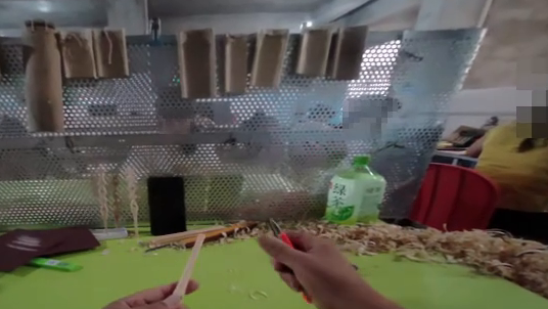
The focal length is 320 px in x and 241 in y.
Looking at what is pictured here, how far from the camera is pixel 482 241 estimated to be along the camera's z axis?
69.3 cm

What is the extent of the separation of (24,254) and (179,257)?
0.296m

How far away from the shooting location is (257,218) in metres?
0.812

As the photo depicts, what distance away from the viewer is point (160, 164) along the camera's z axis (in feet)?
4.959

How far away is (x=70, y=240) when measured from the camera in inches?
21.28

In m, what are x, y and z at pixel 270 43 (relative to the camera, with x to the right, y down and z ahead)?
(-0.017, -0.257, 0.705)

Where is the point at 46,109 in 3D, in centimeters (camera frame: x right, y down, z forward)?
(-39.1, -11.9, 52.9)

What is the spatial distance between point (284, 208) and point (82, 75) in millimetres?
632

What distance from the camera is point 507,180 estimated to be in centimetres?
182.7

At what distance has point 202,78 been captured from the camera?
66.9 centimetres

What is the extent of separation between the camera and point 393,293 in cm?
52.0

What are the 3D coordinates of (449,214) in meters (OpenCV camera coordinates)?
(0.825, 0.408, 1.899)

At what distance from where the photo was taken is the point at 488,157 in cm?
190.6

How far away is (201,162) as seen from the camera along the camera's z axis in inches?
61.63
